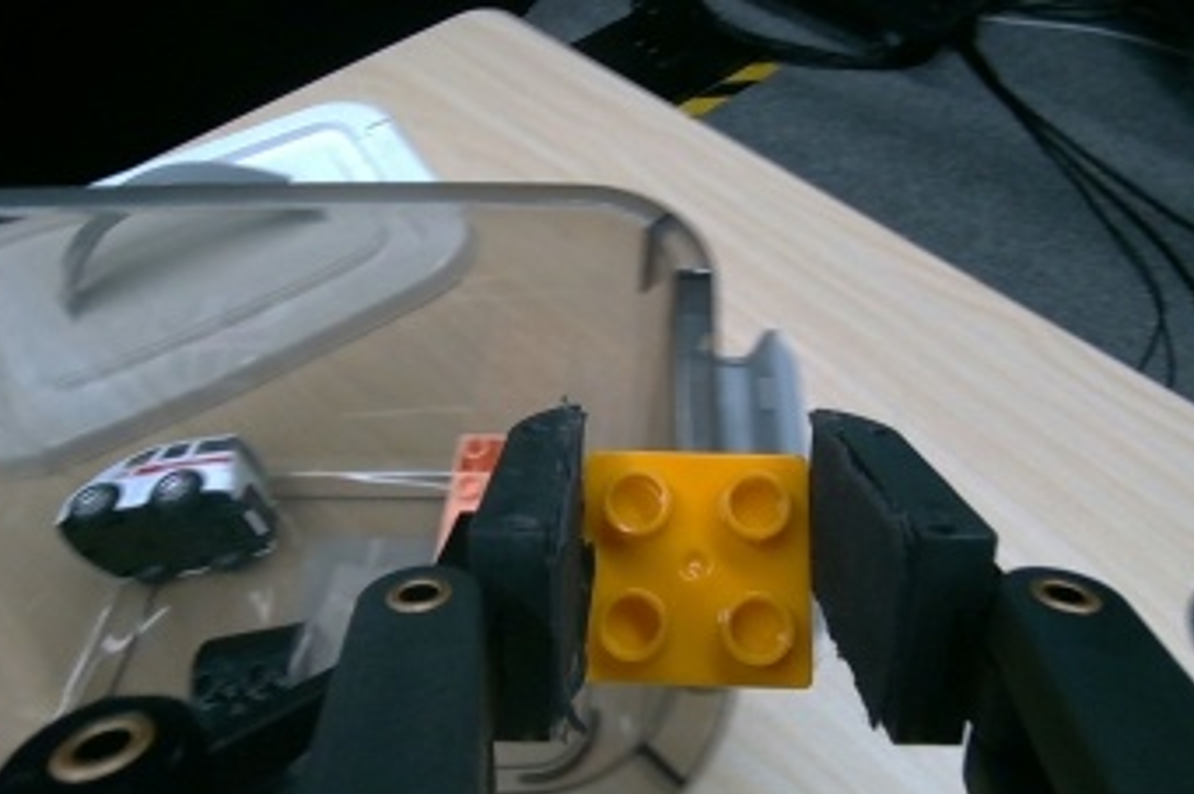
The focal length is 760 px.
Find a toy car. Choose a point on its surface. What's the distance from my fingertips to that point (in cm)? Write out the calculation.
Where the fingertips would meet: pixel (692, 463), depth ≈ 11.2 cm
Toy car: pixel (173, 515), depth ≈ 25.4 cm
Ahead = object depth − fingertip depth = 25.4 − 11.2 = 14.2 cm
Right of the fingertips ≈ -16.3 cm
Down from the fingertips ≈ 2.6 cm
Total distance = √(ahead² + right² + down²) = √(14.2² + (-16.3)² + 2.6²) = 21.8 cm
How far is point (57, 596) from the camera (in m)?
0.284
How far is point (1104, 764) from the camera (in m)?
0.049
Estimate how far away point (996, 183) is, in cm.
136.4
